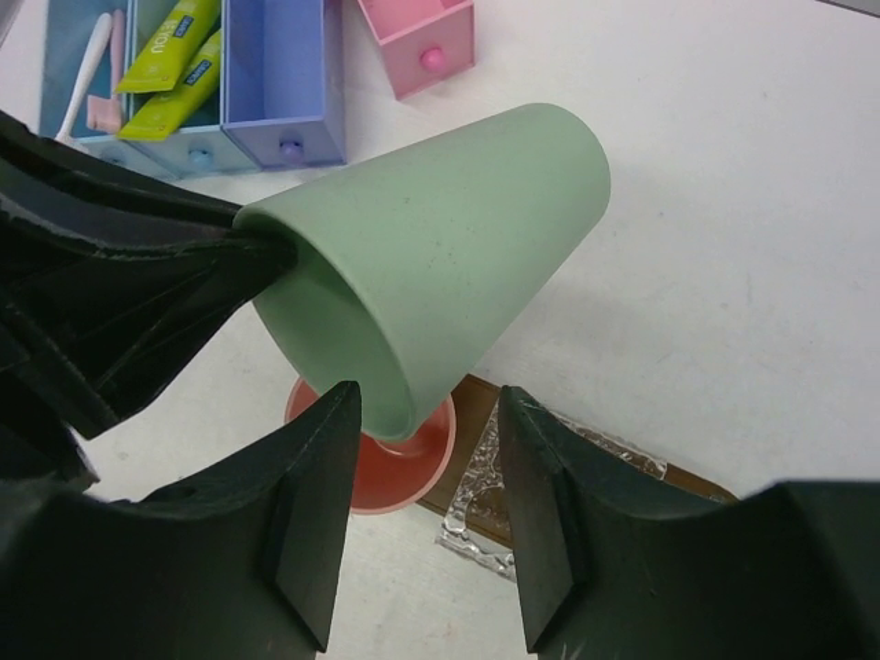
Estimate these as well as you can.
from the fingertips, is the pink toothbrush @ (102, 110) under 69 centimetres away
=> yes
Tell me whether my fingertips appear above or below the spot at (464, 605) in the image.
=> above
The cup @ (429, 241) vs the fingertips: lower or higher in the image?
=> higher
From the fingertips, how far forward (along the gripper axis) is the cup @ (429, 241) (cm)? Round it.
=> 3 centimetres
